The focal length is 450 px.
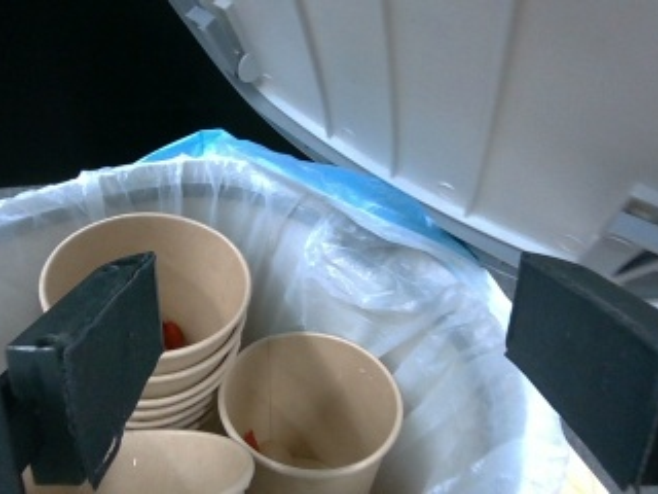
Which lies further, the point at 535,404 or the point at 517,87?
the point at 535,404

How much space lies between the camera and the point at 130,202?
189 mm

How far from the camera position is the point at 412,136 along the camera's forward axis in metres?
0.148

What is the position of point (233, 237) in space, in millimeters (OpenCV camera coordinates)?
(-49, -5, 227)

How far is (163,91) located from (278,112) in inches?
27.94

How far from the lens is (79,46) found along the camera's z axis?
73.2 centimetres

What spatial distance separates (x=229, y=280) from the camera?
18.9 cm

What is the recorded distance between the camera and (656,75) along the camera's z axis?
8.2 cm

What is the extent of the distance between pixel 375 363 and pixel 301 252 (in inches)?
2.40

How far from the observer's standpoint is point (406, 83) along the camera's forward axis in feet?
0.424

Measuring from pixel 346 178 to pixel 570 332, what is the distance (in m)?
0.114

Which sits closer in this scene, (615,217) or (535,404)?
(615,217)

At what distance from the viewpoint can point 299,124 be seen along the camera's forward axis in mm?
191

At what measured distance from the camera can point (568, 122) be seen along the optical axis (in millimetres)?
102

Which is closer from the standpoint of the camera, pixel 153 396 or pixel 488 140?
pixel 488 140

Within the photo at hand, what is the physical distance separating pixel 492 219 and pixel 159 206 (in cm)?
14.0

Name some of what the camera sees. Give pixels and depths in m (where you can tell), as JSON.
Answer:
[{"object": "raised lid", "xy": [502, 106], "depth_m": 0.111}, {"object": "single cup", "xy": [309, 398]}]

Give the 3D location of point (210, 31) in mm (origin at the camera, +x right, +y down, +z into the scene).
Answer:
(-44, -81, 164)
